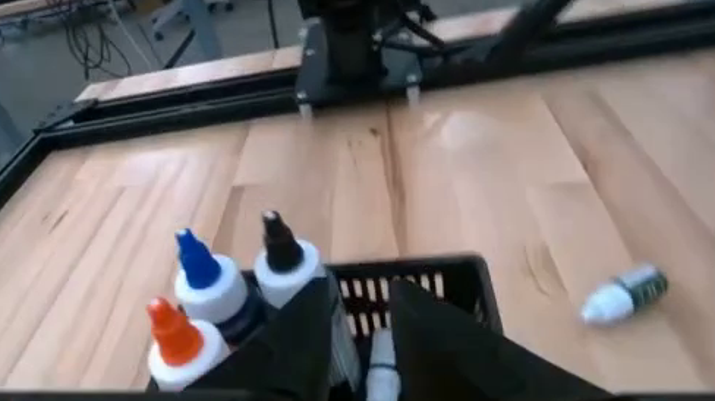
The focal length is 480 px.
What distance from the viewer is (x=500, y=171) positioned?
1.211ft

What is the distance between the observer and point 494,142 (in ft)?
1.314

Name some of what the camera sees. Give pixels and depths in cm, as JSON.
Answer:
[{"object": "small white-capped plastic bottle", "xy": [381, 378], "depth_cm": 22.7}]

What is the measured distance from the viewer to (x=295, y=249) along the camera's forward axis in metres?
0.184

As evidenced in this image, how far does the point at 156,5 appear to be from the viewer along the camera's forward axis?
3.608 m

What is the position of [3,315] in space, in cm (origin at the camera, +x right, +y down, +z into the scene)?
(-26.2, 8.5, 32.4)

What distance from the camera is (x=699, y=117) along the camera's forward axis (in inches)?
15.15

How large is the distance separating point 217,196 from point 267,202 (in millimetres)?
50

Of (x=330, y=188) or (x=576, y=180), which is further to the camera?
(x=330, y=188)

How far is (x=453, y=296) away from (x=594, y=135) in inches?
8.83

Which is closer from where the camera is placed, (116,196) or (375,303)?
(375,303)

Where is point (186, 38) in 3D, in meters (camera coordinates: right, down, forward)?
(-1.210, -1.143, 3.299)

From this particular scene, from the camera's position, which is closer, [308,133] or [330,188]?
[330,188]

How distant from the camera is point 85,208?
0.417 metres

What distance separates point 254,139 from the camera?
464 millimetres

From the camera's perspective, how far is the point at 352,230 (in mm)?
343

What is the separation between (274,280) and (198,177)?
0.900ft

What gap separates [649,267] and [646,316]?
2.6 cm
